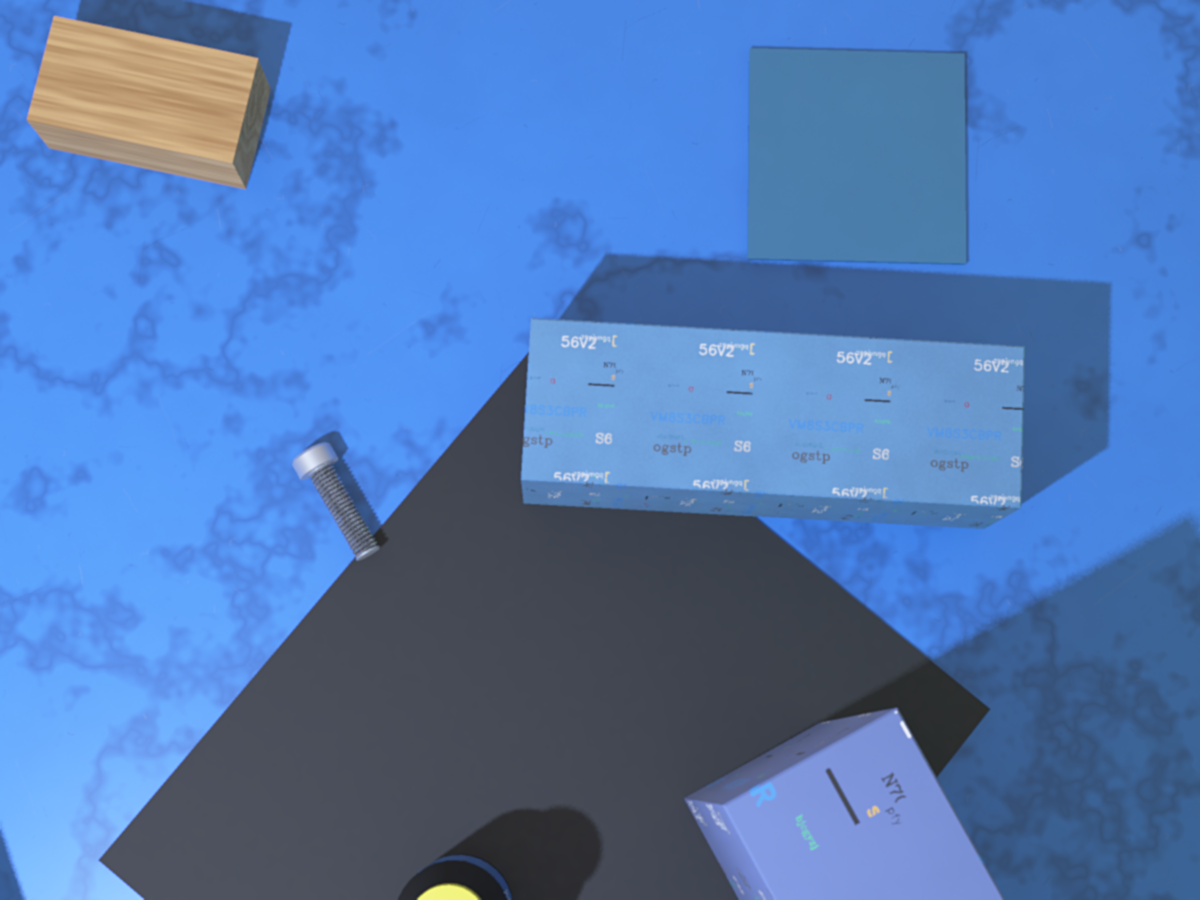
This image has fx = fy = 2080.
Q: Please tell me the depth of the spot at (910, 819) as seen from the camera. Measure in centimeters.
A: 69.2 cm
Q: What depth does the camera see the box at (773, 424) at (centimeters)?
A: 84.6 cm
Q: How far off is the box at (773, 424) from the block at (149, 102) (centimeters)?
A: 30.4 cm
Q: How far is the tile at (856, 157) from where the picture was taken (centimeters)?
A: 94.1 cm
